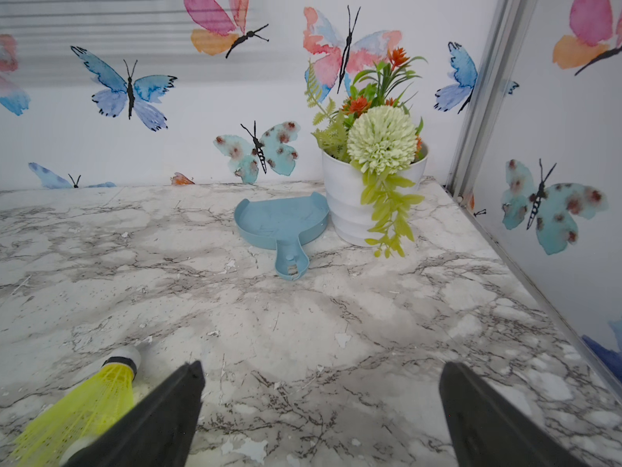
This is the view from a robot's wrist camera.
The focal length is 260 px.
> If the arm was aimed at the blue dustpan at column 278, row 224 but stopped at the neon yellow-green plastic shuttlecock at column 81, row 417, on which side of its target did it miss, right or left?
Left.
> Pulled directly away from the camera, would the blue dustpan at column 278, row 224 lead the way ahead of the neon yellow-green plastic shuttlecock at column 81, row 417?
Yes.
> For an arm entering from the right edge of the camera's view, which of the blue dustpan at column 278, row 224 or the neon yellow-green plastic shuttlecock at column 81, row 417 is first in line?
The blue dustpan.
